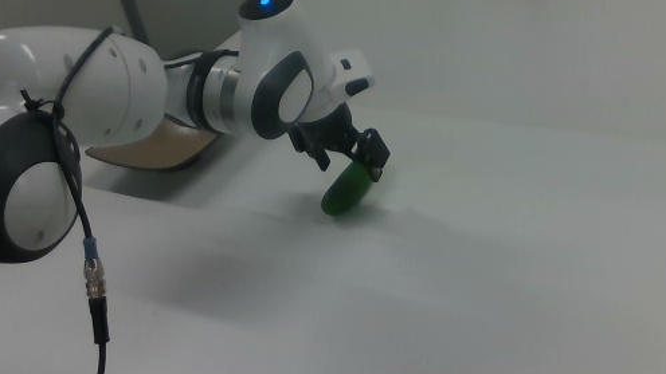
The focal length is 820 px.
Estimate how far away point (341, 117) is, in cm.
110.6
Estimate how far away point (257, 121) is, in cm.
94.3
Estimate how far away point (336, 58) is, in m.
1.087
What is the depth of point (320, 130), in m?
1.100
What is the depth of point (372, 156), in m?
1.139
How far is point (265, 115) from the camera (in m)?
0.942
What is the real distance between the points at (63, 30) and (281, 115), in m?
0.299
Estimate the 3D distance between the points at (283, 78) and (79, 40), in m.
0.285
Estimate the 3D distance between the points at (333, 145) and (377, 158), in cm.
6.5
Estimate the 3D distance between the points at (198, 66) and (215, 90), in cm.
4.7
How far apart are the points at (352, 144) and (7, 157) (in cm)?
60.0
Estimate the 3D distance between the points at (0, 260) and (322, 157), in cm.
66.2
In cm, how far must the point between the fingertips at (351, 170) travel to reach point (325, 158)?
4.5
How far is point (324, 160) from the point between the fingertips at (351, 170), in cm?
4.5
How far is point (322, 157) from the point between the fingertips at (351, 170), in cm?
4.8
